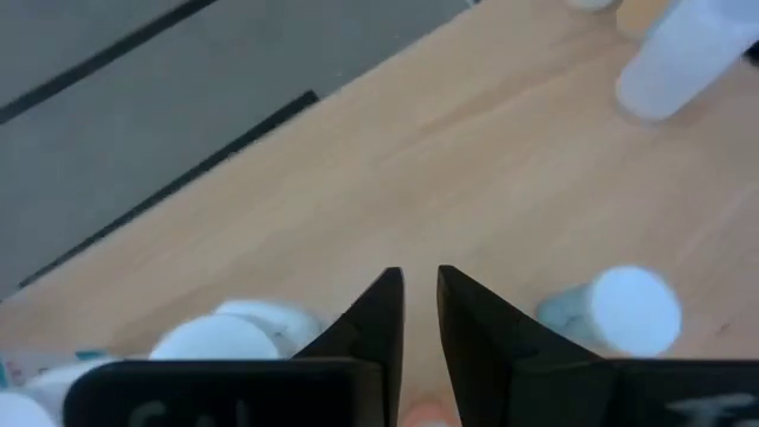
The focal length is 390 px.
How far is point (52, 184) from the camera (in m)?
1.24
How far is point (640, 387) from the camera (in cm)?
3.5
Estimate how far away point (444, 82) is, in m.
0.20
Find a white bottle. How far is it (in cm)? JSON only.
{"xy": [705, 33], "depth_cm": 15.7}
